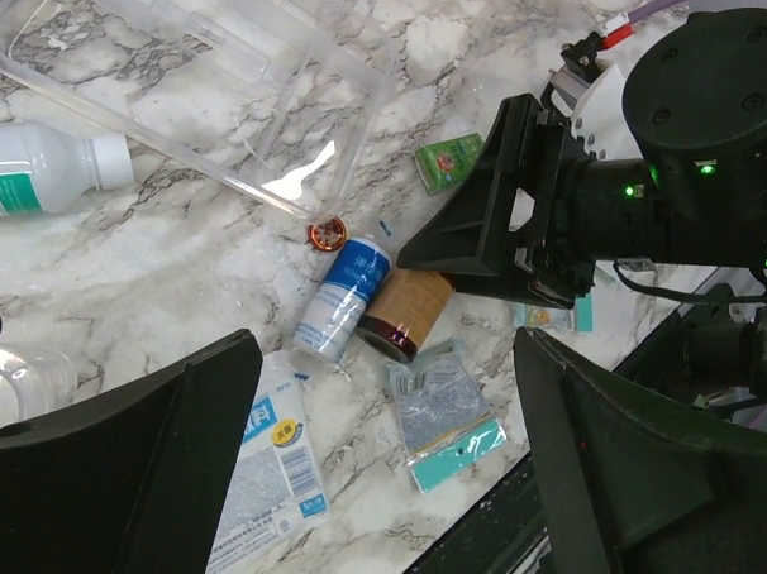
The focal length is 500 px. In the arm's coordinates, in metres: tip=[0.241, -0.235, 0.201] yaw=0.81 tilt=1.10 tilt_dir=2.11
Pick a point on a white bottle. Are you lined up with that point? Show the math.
White bottle: pixel (52, 170)
Going straight down, the gripper lands at: (258, 348)
Offset right in the image ≈ -0.110 m
Offset up in the image ≈ 0.084 m
Image right, in the arm's axes = (cos(yaw), sin(yaw)) = (cos(0.81), sin(0.81)) = (0.689, 0.724)
Image up, in the arm's axes = (-sin(yaw), cos(yaw)) = (-0.724, 0.689)
Move = offset right × image right + offset up × image up = -0.110 × (0.689, 0.724) + 0.084 × (-0.724, 0.689) = (-0.137, -0.022) m
New position = tip + move = (0.241, -0.235) + (-0.137, -0.022) = (0.104, -0.257) m
Length of the move = √((-0.137)² + (-0.022)²) = 0.139 m
Lined up (within 0.02 m)? 0.139 ≥ 0.02, so no
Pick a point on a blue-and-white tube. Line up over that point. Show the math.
Blue-and-white tube: pixel (341, 296)
Going straight down, the gripper lands at: (258, 348)
Offset right in the image ≈ 0.042 m
Offset up in the image ≈ 0.032 m
Image right, in the arm's axes = (cos(yaw), sin(yaw)) = (cos(0.81), sin(0.81)) = (0.689, 0.724)
Image up, in the arm's axes = (-sin(yaw), cos(yaw)) = (-0.724, 0.689)
Move = offset right × image right + offset up × image up = 0.042 × (0.689, 0.724) + 0.032 × (-0.724, 0.689) = (0.006, 0.052) m
New position = tip + move = (0.241, -0.235) + (0.006, 0.052) = (0.247, -0.183) m
Length of the move = √(0.006² + 0.052²) = 0.052 m
Lined up already (within 0.02 m)? 0.052 ≥ 0.02, so no
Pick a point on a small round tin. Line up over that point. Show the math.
Small round tin: pixel (328, 233)
Going straight down, the gripper lands at: (258, 348)
Offset right in the image ≈ 0.041 m
Offset up in the image ≈ 0.077 m
Image right, in the arm's axes = (cos(yaw), sin(yaw)) = (cos(0.81), sin(0.81)) = (0.689, 0.724)
Image up, in the arm's axes = (-sin(yaw), cos(yaw)) = (-0.724, 0.689)
Move = offset right × image right + offset up × image up = 0.041 × (0.689, 0.724) + 0.077 × (-0.724, 0.689) = (-0.027, 0.083) m
New position = tip + move = (0.241, -0.235) + (-0.027, 0.083) = (0.214, -0.152) m
Length of the move = √((-0.027)² + 0.083²) = 0.087 m
Lined up already (within 0.02 m)? 0.087 ≥ 0.02, so no
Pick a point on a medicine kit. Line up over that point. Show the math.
Medicine kit: pixel (252, 68)
Going straight down, the gripper lands at: (258, 348)
Offset right in the image ≈ -0.013 m
Offset up in the image ≈ 0.185 m
Image right, in the arm's axes = (cos(yaw), sin(yaw)) = (cos(0.81), sin(0.81)) = (0.689, 0.724)
Image up, in the arm's axes = (-sin(yaw), cos(yaw)) = (-0.724, 0.689)
Move = offset right × image right + offset up × image up = -0.013 × (0.689, 0.724) + 0.185 × (-0.724, 0.689) = (-0.143, 0.118) m
New position = tip + move = (0.241, -0.235) + (-0.143, 0.118) = (0.098, -0.117) m
Length of the move = √((-0.143)² + 0.118²) = 0.185 m
Lined up already (within 0.02 m)? 0.185 ≥ 0.02, so no
